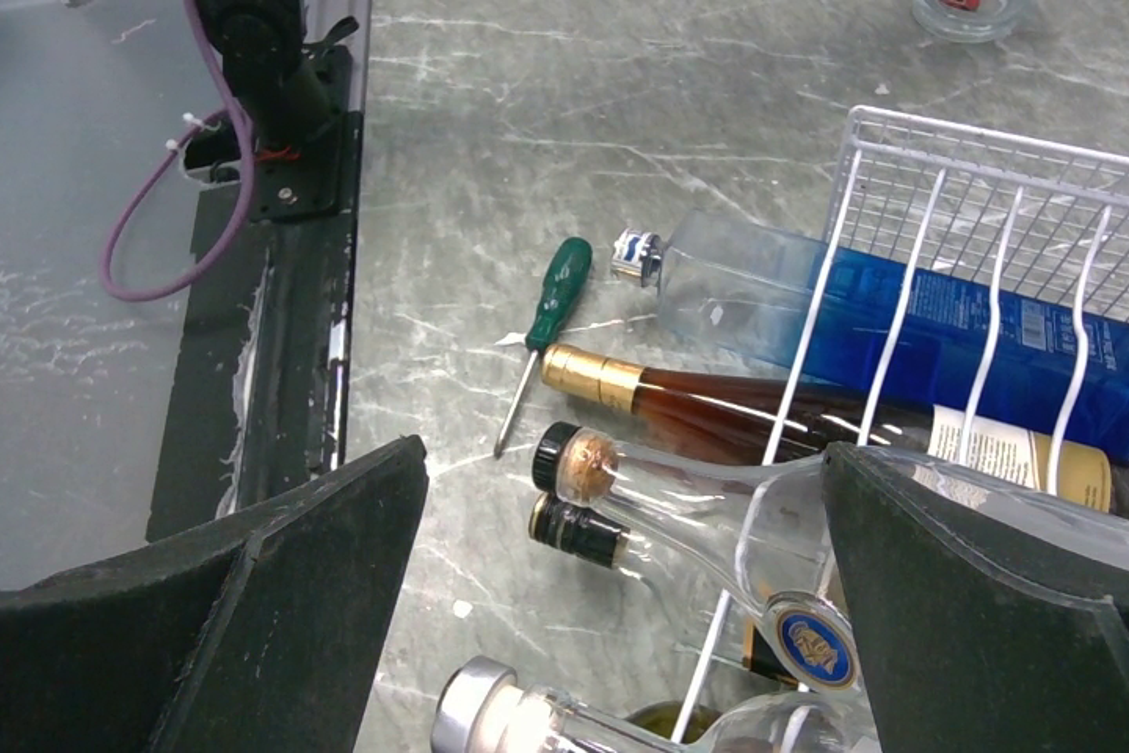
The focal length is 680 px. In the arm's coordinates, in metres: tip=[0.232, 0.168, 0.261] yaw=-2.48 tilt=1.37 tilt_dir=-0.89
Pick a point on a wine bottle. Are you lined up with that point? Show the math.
Wine bottle: pixel (709, 411)
Spot straight below the gripper: (664, 630)
Error right in the picture ≈ 0.028 m
Error up in the picture ≈ 0.109 m
Picture right, in the arm's axes = (cos(yaw), sin(yaw)) = (cos(-2.48), sin(-2.48)) = (-0.789, -0.614)
Picture up, in the arm's axes = (-sin(yaw), cos(yaw)) = (0.614, -0.789)
Move = error right × picture right + error up × picture up = 0.028 × (-0.789, -0.614) + 0.109 × (0.614, -0.789) = (0.045, -0.103) m
Target = tip + move = (0.232, 0.168) + (0.045, -0.103) = (0.277, 0.065) m
Distance to move = √(0.045² + (-0.103)²) = 0.112 m
Lined up (within 0.02 m)? 0.112 ≥ 0.02, so no
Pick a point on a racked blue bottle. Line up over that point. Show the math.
Racked blue bottle: pixel (733, 270)
Spot straight below the gripper: (664, 630)
Error right in the picture ≈ 0.042 m
Error up in the picture ≈ 0.180 m
Picture right, in the arm's axes = (cos(yaw), sin(yaw)) = (cos(-2.48), sin(-2.48)) = (-0.789, -0.614)
Picture up, in the arm's axes = (-sin(yaw), cos(yaw)) = (0.614, -0.789)
Move = error right × picture right + error up × picture up = 0.042 × (-0.789, -0.614) + 0.180 × (0.614, -0.789) = (0.077, -0.168) m
Target = tip + move = (0.232, 0.168) + (0.077, -0.168) = (0.309, 0.000) m
Distance to move = √(0.077² + (-0.168)²) = 0.185 m
Lined up already (within 0.02 m)? 0.185 ≥ 0.02, so no
